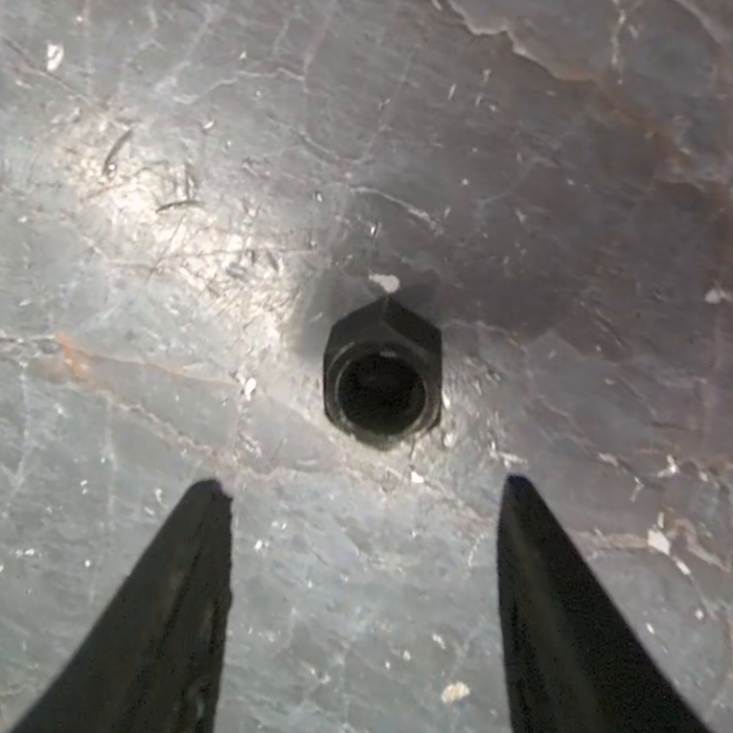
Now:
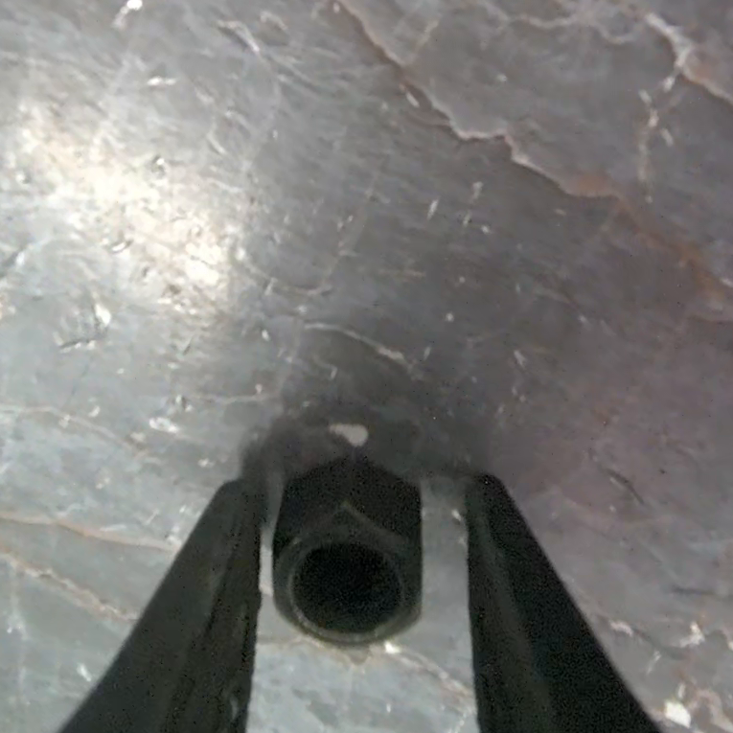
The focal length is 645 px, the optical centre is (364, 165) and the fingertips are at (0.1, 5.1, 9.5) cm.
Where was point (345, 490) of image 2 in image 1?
[381, 314]
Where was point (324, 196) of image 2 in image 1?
[368, 82]
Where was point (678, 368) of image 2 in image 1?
[648, 224]
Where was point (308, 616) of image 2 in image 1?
[350, 418]
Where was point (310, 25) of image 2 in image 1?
out of view
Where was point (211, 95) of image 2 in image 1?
[283, 2]
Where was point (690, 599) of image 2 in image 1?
[665, 432]
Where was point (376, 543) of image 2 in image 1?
[407, 354]
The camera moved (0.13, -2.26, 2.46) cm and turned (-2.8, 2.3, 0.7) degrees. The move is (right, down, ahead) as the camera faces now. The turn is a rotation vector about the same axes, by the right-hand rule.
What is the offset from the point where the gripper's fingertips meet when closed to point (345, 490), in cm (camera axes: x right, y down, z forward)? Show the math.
Match in image 1: (381, 314)
Lens distortion: small
Without the rotation = (381, 314) rotated by (2.8, -2.3, -0.7) degrees = (357, 281)
Disparity in y = 281 - 490 = -209 px
Pixels from centre = 281 - 165 = 116 px
Depth = (focal length * move down - pixels from centre * move ahead) / disparity = (645 * (-2.26) - 116 * 2.46) / (-209) = (-1457.7 - 285.36) / (-209) = -1743.06 / (-209) = 8.3 cm
Right of the camera ≈ -0.2 cm
Down from the camera ≈ 3.9 cm
Offset = (right, down, depth) - fingertips = (-0.2, 3.9, 8.3) - (0.1, 5.1, 9.5) = (-0.3, -1.2, -1.2) cm
Would closing now pinch that exact spot? maybe
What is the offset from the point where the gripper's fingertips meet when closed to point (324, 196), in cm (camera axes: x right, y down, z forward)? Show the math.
Match in image 1: (368, 82)
Lens distortion: small
Without the rotation = (368, 82) rotated by (2.8, -2.3, -0.7) degrees = (341, 50)
Disparity in y = 50 - 196 = -146 px
Pixels from centre = 50 - 165 = -115 px
Depth = (focal length * move down - pixels from centre * move ahead) / disparity = (645 * (-2.26) - (-115) * 2.46) / (-146) = (-1457.7 - (-282.9)) / (-146) = -1174.8 / (-146) = 8.0 cm
Right of the camera = (x - centre x) * depth / focal length = (324 - 364) * 8.0 / 645 = -0.5 cm
Down from the camera = (y - centre y) * depth / focal length = (196 - 165) * 8.0 / 645 = 0.4 cm
Offset = (right, down, depth) - fingertips = (-0.5, 0.4, 8.0) - (0.1, 5.1, 9.5) = (-0.6, -4.7, -1.5) cm
Would closing now pinch that exact spot? no
